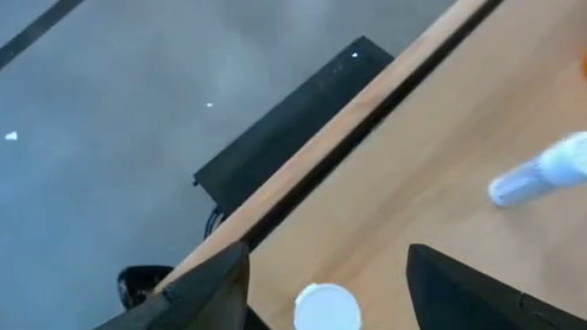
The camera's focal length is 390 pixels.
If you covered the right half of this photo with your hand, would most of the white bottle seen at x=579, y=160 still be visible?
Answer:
no
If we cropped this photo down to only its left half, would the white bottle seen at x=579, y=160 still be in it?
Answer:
no
